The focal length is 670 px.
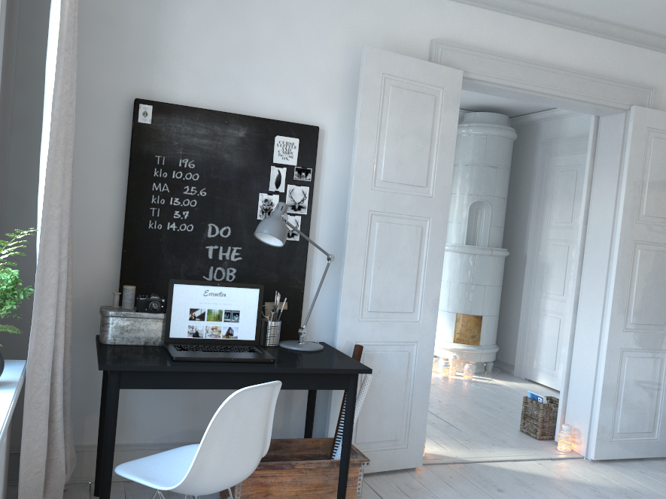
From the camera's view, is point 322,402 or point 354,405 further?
point 322,402

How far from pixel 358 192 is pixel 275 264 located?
0.59m

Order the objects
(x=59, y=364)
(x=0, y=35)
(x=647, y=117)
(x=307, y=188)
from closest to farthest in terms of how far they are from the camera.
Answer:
(x=0, y=35) < (x=59, y=364) < (x=307, y=188) < (x=647, y=117)

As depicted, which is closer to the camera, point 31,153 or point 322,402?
point 31,153

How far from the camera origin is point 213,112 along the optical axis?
11.1 ft

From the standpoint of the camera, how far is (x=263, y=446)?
243cm

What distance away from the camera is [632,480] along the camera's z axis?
408cm

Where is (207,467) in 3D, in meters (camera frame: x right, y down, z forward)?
(-0.42, 0.72, 2.20)

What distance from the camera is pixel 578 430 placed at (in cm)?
452

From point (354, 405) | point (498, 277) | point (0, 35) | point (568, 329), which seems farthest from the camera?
point (498, 277)

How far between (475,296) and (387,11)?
381cm

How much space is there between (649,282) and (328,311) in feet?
7.38

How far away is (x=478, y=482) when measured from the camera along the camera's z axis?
12.5ft

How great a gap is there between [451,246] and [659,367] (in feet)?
9.04

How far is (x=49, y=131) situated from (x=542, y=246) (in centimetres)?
543

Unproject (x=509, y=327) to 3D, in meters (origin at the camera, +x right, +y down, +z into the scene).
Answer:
(1.95, 0.86, 7.36)

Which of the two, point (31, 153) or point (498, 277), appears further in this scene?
point (498, 277)

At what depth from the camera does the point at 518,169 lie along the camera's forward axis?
7.44 meters

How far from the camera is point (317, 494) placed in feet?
10.2

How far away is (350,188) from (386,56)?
73 centimetres

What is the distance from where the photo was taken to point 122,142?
3296 millimetres

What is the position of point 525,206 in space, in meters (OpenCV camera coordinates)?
(2.10, -0.47, 7.26)

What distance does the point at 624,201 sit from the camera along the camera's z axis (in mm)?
4304
